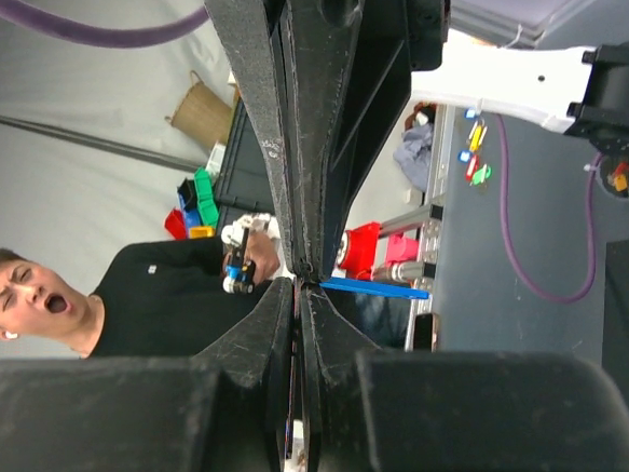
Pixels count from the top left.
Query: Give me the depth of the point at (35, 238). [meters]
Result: Around 2.256 meters
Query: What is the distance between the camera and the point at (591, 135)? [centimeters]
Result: Around 39.0 centimeters
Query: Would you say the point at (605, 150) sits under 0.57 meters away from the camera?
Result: Yep
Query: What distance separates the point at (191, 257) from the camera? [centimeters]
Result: Around 108.1 centimeters
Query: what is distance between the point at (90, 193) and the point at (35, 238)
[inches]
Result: Around 14.5 inches
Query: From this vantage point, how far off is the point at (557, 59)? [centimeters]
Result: Around 37.8 centimeters
